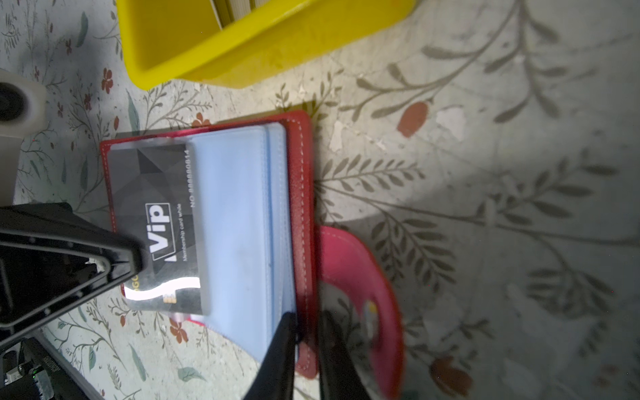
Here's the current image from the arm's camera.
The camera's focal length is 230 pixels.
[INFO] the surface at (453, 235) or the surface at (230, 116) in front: the surface at (453, 235)
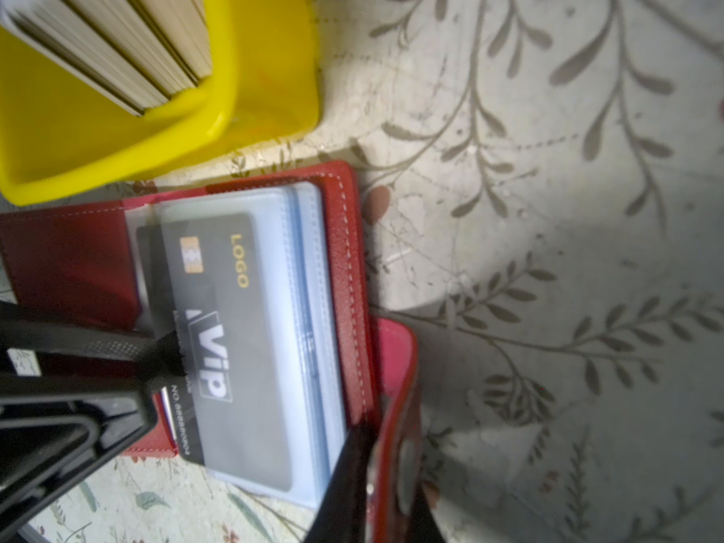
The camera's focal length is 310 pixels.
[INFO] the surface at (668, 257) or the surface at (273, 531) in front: the surface at (668, 257)
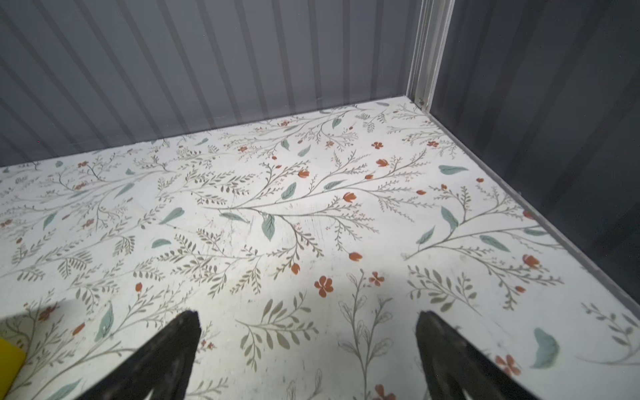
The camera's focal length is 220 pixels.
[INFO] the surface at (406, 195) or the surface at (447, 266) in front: the surface at (447, 266)
